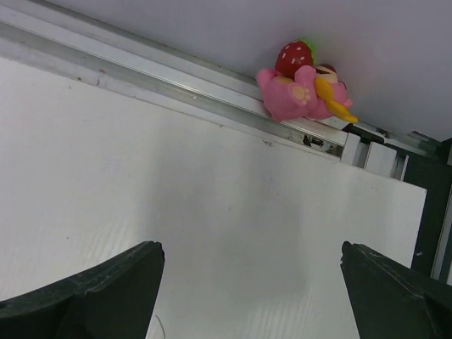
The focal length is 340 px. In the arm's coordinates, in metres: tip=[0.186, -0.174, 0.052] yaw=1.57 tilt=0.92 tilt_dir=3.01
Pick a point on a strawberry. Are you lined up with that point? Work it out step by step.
Strawberry: pixel (298, 54)
Spot straight below the gripper: (233, 229)
Gap right in the image ≈ 0.034 m
Gap up in the image ≈ 0.102 m
Image right, in the arm's axes = (cos(yaw), sin(yaw)) = (cos(1.57), sin(1.57)) = (0.001, 1.000)
Image up, in the arm's axes = (-sin(yaw), cos(yaw)) = (-1.000, 0.001)
Move = gap right * image right + gap up * image up = 0.034 * (0.001, 1.000) + 0.102 * (-1.000, 0.001) = (-0.102, 0.034) m
Goal = tip + move = (0.186, -0.174) + (-0.102, 0.034) = (0.084, -0.140) m
Length of the move = sqrt((-0.102)^2 + 0.034^2) = 0.108 m
Lined up (within 0.02 m)? 0.108 >= 0.02, so no
